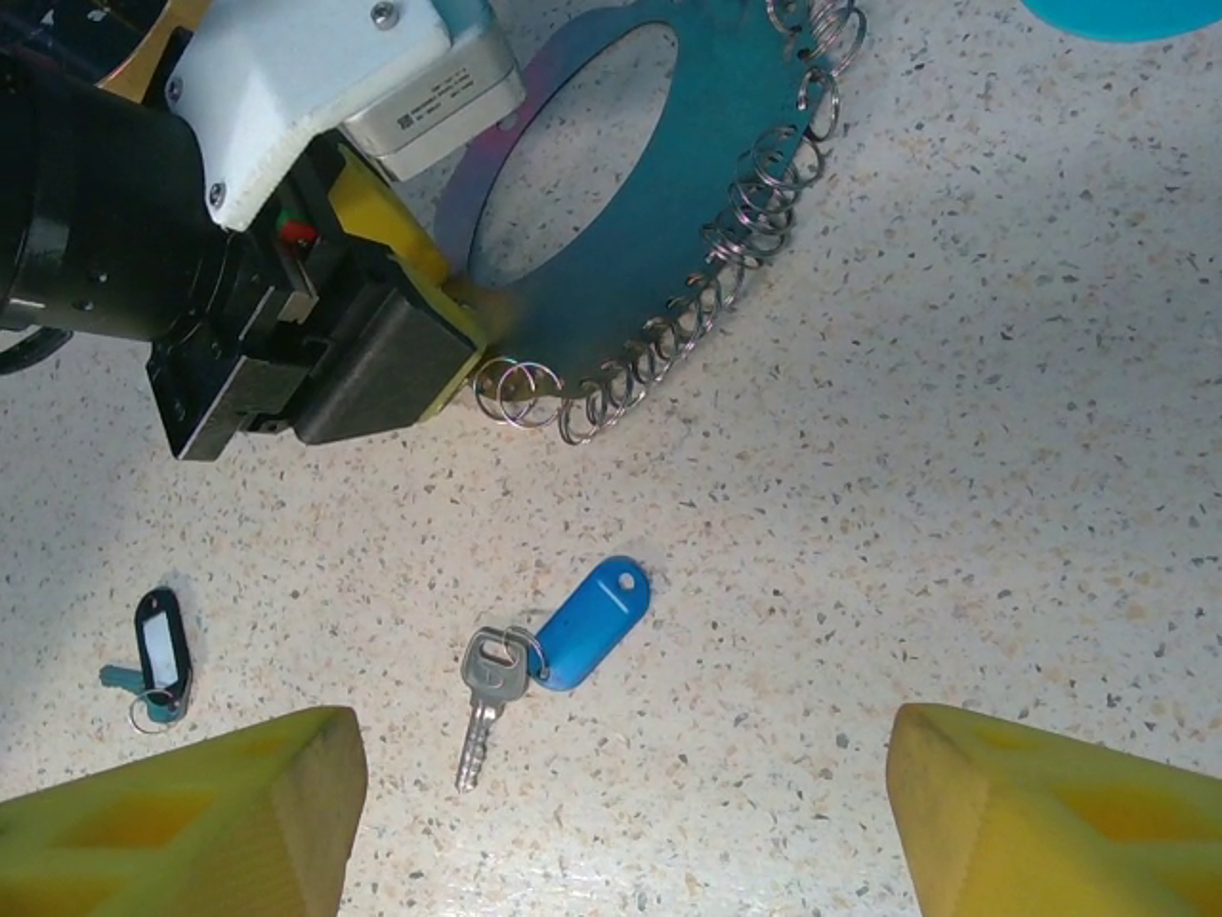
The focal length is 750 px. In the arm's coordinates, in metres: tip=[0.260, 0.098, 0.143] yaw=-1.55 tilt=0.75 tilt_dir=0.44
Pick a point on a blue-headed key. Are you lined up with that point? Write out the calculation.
Blue-headed key: pixel (608, 602)
Where the gripper would land if it went straight down: (791, 677)
Gap right in the image ~ -0.056 m
Gap up in the image ~ 0.022 m
Image right, in the arm's axes = (cos(yaw), sin(yaw)) = (cos(-1.55), sin(-1.55)) = (0.021, -1.000)
Image up, in the arm's axes = (-sin(yaw), cos(yaw)) = (1.000, 0.021)
Move = gap right * image right + gap up * image up = -0.056 * (0.021, -1.000) + 0.022 * (1.000, 0.021) = (0.021, 0.056) m
Target = tip + move = (0.260, 0.098) + (0.021, 0.056) = (0.281, 0.154) m
Distance to move = sqrt(0.021**2 + 0.056**2) = 0.060 m
Lined up (within 0.02 m)? 0.060 >= 0.02, so no
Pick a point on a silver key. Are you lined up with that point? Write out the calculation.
Silver key: pixel (493, 663)
Where the gripper would land if it went straight down: (791, 677)
Gap right in the image ~ -0.097 m
Gap up in the image ~ 0.003 m
Image right, in the arm's axes = (cos(yaw), sin(yaw)) = (cos(-1.55), sin(-1.55)) = (0.021, -1.000)
Image up, in the arm's axes = (-sin(yaw), cos(yaw)) = (1.000, 0.021)
Move = gap right * image right + gap up * image up = -0.097 * (0.021, -1.000) + 0.003 * (1.000, 0.021) = (0.001, 0.097) m
Target = tip + move = (0.260, 0.098) + (0.001, 0.097) = (0.261, 0.195) m
Distance to move = sqrt(0.001**2 + 0.097**2) = 0.097 m
Lined up (within 0.02 m)? 0.097 >= 0.02, so no
